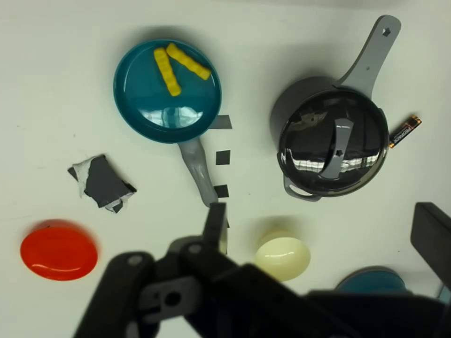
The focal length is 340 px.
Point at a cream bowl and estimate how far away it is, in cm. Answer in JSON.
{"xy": [282, 258], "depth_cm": 51.6}
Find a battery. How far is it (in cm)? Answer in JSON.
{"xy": [405, 131], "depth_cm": 43.5}
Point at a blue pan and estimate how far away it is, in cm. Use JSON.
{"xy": [139, 93], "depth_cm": 38.7}
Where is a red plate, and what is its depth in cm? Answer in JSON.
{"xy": [59, 253], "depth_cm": 47.6}
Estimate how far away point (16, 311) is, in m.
0.52
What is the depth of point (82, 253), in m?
0.48
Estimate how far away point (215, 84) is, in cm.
38.5
